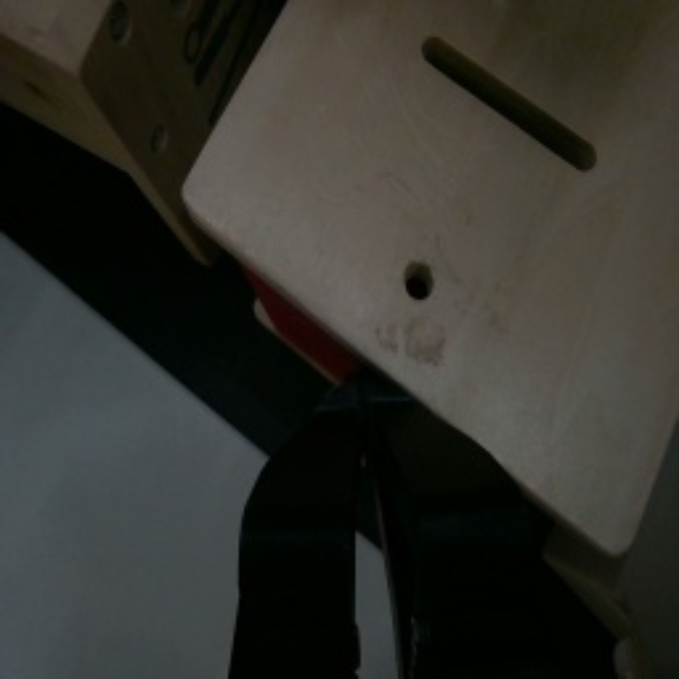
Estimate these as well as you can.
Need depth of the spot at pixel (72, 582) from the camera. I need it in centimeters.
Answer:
19.7 centimeters.
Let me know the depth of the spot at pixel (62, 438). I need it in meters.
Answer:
0.209 meters.
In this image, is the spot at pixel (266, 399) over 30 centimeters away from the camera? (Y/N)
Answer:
N.
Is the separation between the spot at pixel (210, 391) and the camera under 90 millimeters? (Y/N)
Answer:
N.
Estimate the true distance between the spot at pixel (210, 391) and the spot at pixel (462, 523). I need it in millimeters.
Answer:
167 millimeters.
